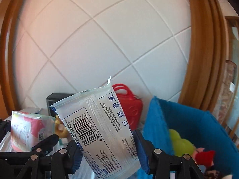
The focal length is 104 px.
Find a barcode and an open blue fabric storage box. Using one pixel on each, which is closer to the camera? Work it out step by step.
Barcode: at (85, 130), depth ~ 9.5 cm
Open blue fabric storage box: at (196, 120), depth ~ 46.0 cm
Compare the depths: 9.5 < 46.0
Closer: barcode
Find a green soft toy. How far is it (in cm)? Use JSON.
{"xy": [181, 144], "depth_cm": 32.8}
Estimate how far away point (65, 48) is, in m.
0.575
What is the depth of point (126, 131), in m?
0.103
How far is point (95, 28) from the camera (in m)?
0.527
